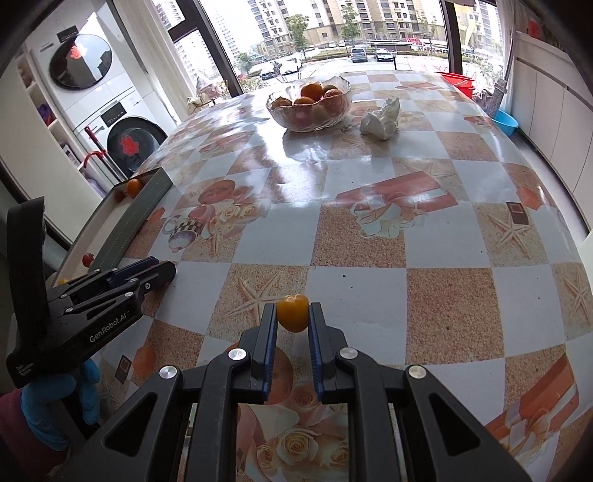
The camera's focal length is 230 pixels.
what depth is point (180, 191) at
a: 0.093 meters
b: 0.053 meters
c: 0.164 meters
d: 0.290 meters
d
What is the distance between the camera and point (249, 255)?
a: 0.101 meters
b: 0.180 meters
b
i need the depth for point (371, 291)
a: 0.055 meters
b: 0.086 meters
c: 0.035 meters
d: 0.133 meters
d
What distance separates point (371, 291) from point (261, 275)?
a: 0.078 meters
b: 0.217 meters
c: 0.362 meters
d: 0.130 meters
a
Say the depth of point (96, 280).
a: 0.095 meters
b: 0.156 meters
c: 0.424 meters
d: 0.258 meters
b
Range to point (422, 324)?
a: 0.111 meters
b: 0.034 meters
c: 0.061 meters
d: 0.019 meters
a
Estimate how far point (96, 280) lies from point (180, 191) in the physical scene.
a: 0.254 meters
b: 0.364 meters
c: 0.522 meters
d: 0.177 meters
d
